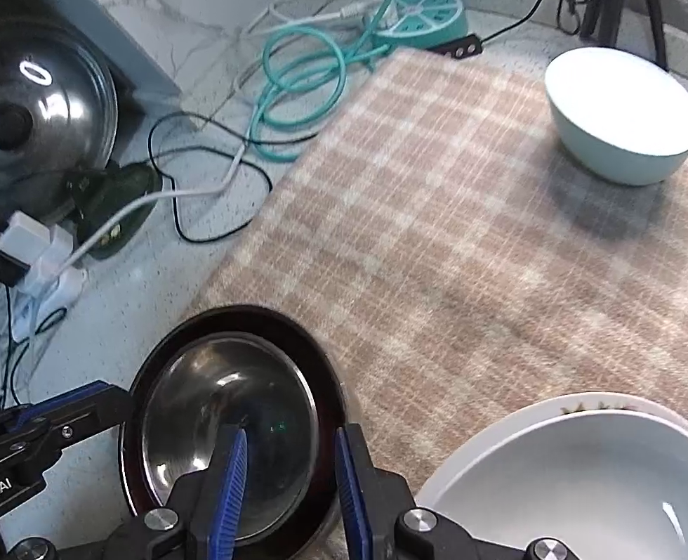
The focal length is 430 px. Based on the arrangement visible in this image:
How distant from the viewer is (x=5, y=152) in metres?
0.406

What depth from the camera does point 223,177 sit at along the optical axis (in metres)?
0.434

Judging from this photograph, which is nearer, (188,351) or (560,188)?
(188,351)

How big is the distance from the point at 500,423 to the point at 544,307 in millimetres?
80

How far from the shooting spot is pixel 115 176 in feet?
1.615

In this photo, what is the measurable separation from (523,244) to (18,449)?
28.4 cm

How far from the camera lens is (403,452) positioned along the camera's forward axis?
0.763ft

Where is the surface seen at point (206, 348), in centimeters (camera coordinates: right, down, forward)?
(-7.4, 3.7, 22.5)

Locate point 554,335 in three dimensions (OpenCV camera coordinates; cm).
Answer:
(12.4, 2.9, 23.2)

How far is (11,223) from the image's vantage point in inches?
14.52

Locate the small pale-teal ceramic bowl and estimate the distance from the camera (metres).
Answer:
(625, 124), 0.209 metres

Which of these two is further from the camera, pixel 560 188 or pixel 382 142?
pixel 382 142

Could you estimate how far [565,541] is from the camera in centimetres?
16.1

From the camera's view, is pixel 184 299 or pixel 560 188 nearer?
pixel 560 188

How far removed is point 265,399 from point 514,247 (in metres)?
0.176

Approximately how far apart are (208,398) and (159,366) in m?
0.034

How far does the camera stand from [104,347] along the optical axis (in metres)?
0.391

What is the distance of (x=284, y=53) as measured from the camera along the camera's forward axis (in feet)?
1.669
